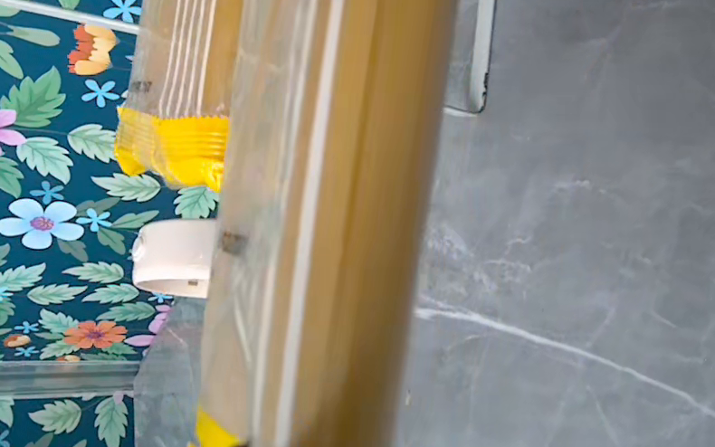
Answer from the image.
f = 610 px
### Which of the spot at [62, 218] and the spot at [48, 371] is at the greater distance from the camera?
The spot at [48, 371]

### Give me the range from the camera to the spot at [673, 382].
0.246m

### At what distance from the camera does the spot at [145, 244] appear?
0.436m

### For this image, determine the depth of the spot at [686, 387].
0.242m

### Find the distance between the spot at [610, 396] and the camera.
0.268m

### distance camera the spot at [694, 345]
0.240m

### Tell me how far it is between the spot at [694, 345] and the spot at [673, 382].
0.016m

